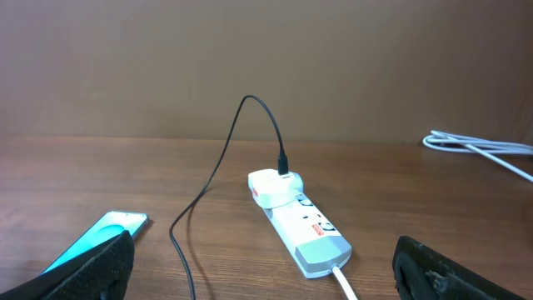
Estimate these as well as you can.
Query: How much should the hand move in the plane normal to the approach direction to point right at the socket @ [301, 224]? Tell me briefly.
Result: Shift 4.7 centimeters right and 16.0 centimeters down.
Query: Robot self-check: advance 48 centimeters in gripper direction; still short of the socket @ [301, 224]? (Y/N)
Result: N.
